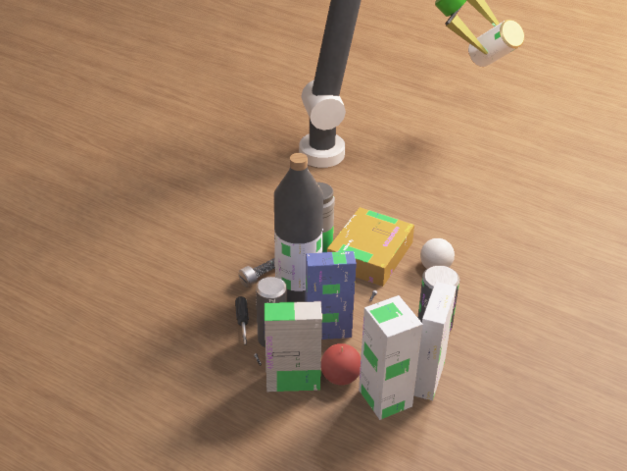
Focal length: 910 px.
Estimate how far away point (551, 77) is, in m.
2.40
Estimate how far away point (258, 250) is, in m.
1.85
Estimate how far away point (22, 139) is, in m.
2.15
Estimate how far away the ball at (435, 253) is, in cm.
176.5
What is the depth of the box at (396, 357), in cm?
153.9
